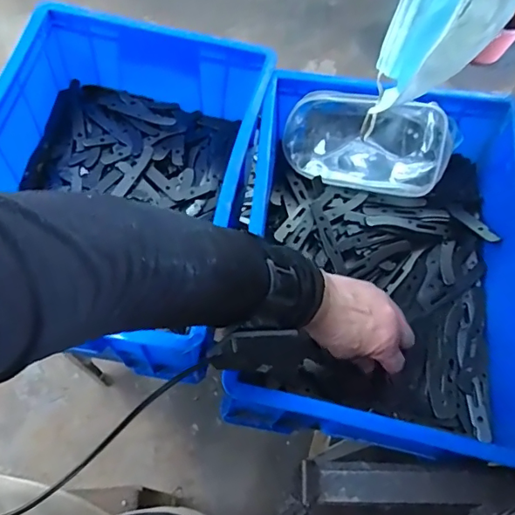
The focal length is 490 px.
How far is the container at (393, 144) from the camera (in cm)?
61.4
